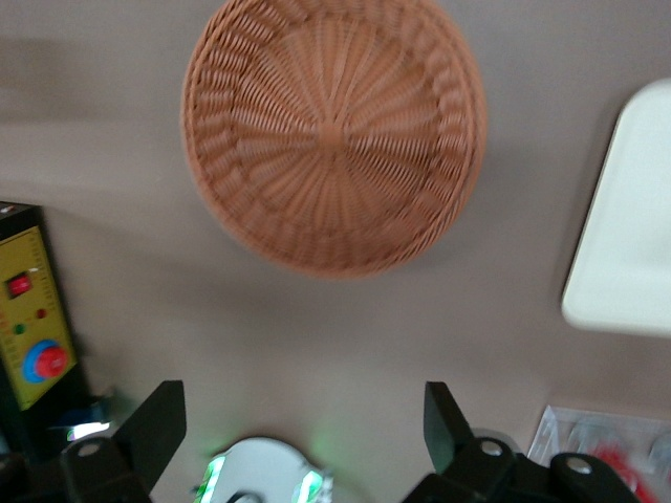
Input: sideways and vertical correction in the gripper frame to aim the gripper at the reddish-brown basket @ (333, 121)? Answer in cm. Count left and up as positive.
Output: [-1, 15]
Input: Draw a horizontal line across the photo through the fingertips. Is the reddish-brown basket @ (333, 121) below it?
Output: no
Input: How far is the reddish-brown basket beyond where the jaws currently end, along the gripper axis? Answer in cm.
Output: 29
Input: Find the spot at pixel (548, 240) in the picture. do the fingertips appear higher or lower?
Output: lower
